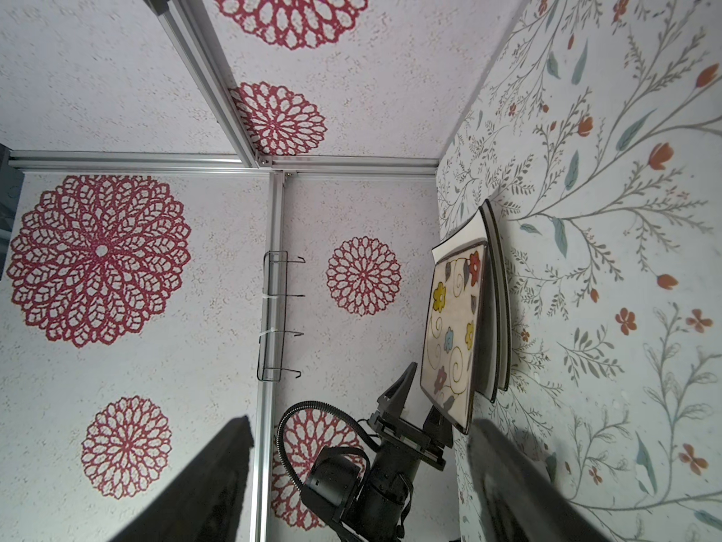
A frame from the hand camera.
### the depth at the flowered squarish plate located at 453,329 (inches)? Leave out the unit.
16.2

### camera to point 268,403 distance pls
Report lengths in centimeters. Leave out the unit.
60.4

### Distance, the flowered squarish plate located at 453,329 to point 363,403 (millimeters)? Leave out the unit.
312

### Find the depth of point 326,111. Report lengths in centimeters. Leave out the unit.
55.7

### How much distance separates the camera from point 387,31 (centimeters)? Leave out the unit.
41.0

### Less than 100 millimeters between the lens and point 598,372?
no

